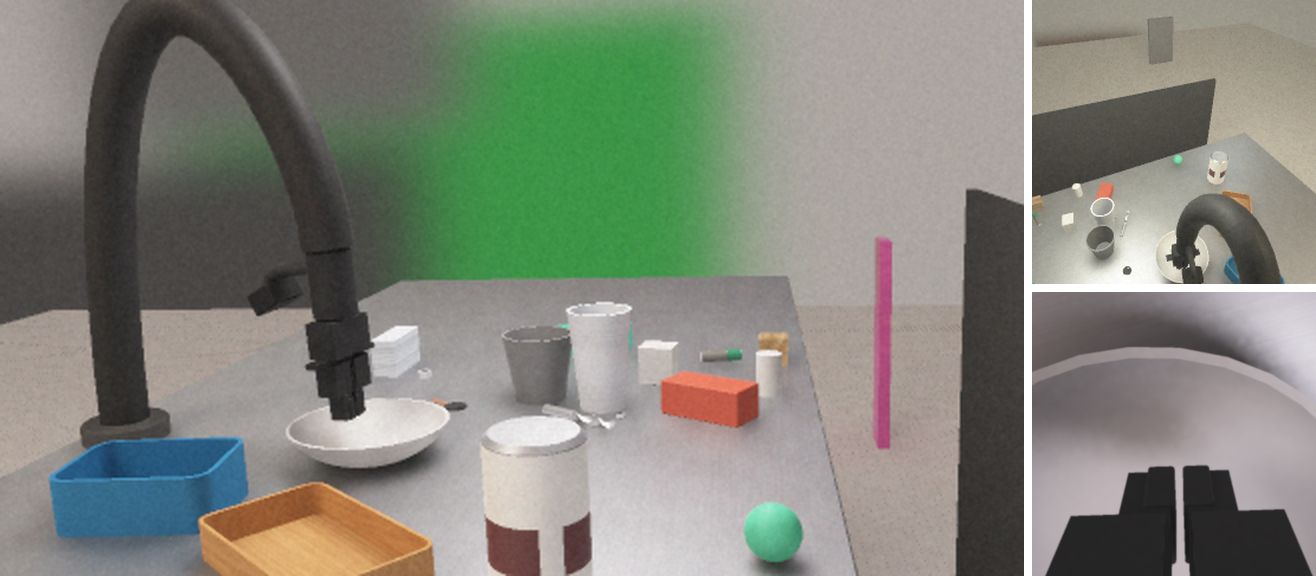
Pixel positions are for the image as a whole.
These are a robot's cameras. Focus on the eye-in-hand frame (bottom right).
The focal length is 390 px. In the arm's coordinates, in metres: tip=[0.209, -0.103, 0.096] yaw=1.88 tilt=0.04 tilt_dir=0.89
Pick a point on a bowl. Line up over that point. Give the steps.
Bowl: pixel (1135, 425)
Going straight down, the gripper lands at: (1178, 451)
Gap right in the picture ~ -0.015 m
Gap up in the picture ~ 0.012 m
Picture right, in the arm's axes = (cos(yaw), sin(yaw)) = (cos(1.88), sin(1.88)) = (-0.304, 0.953)
Picture up, in the arm's axes = (-sin(yaw), cos(yaw)) = (-0.953, -0.304)
Move = gap right * picture right + gap up * picture up = -0.015 * (-0.304, 0.953) + 0.012 * (-0.953, -0.304) = (-0.007, -0.018) m
New position = tip + move = (0.209, -0.103) + (-0.007, -0.018) = (0.202, -0.121) m
Length of the move = sqrt((-0.007)**2 + (-0.018)**2) = 0.019 m
Already lined up (within 0.02 m)? 0.019 < 0.02, so yes
